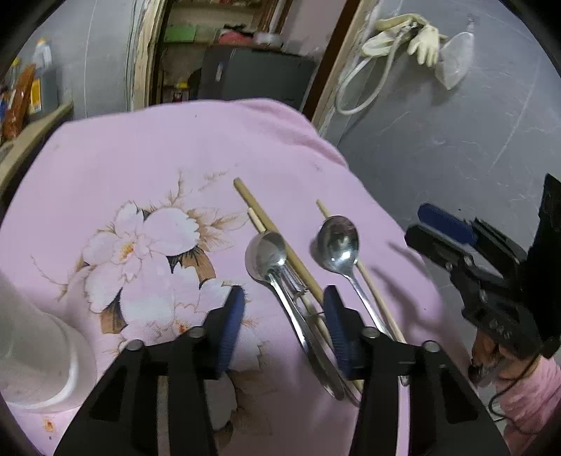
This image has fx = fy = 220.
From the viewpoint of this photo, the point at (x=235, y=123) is 0.284 m away.
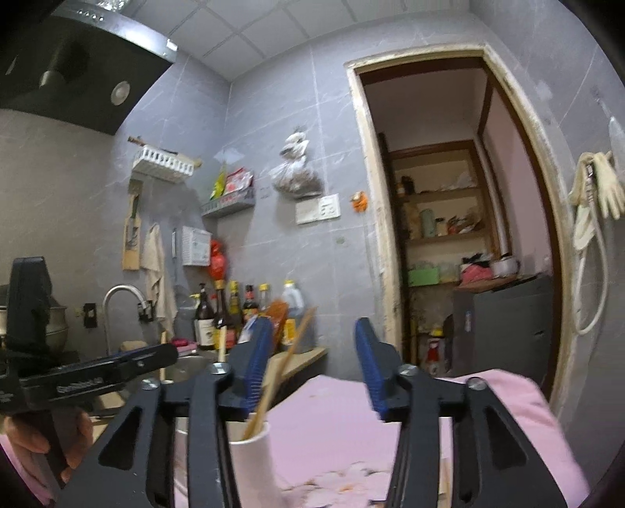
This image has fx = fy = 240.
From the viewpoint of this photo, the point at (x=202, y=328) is 0.818 m away.
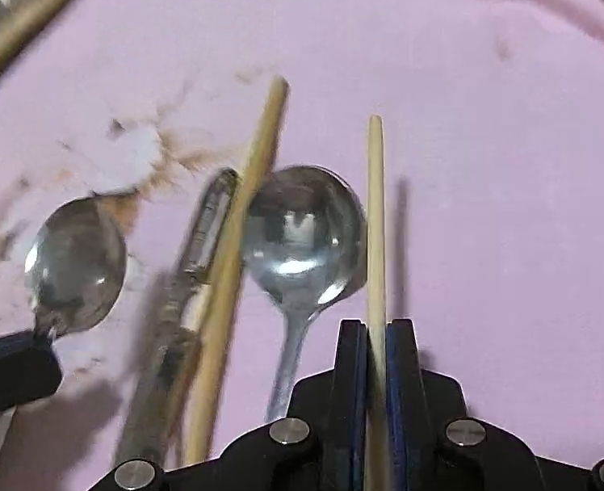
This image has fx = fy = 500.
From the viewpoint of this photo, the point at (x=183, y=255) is 0.188 m away.
